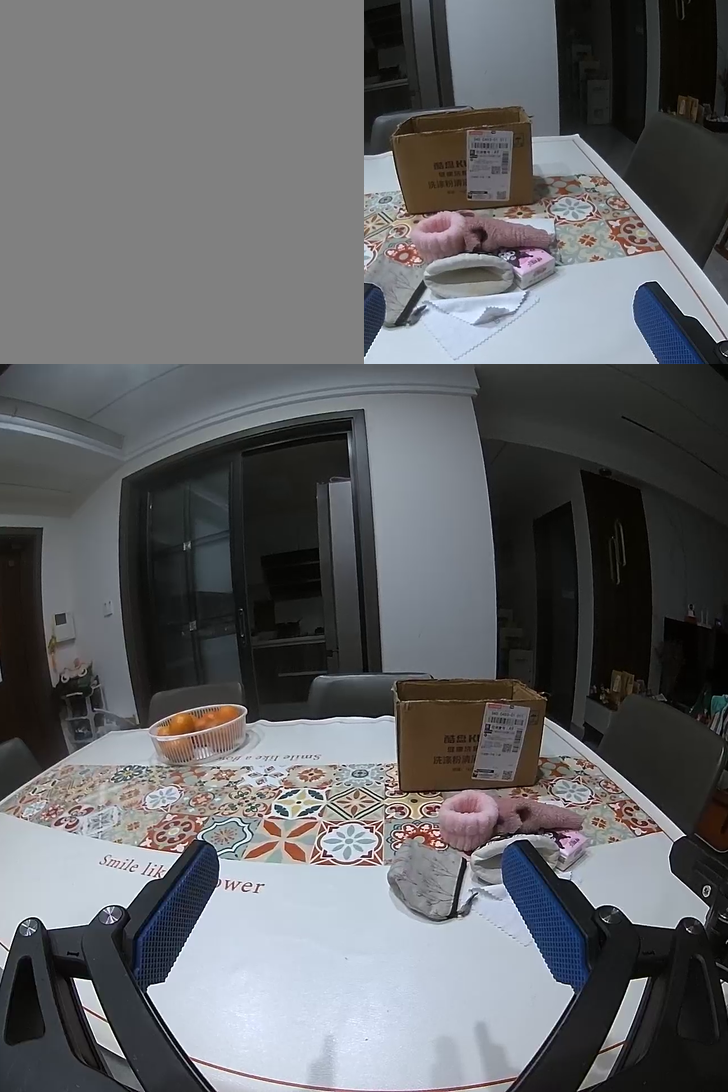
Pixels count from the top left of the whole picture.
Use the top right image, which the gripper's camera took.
Q1. Along its longest axis, how long is the cream pouch at (469, 274)?
A1. around 104mm

Q2. Determine whether the cream pouch at (469, 274) or the open cardboard box at (464, 167) is closer to the camera.
A2. the cream pouch

